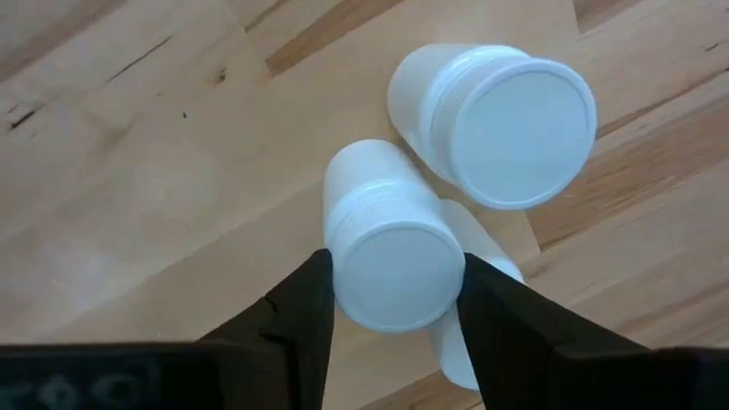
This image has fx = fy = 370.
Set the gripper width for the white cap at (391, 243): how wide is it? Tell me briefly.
I'd say 3.2 cm.
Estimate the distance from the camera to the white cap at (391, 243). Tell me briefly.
That's 9.2 cm.
